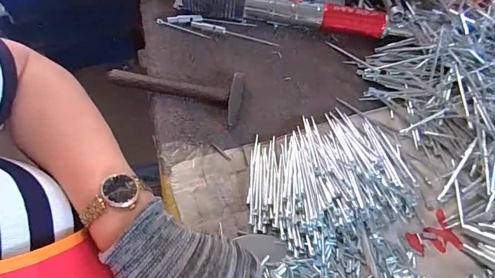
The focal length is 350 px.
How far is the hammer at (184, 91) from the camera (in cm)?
45.3
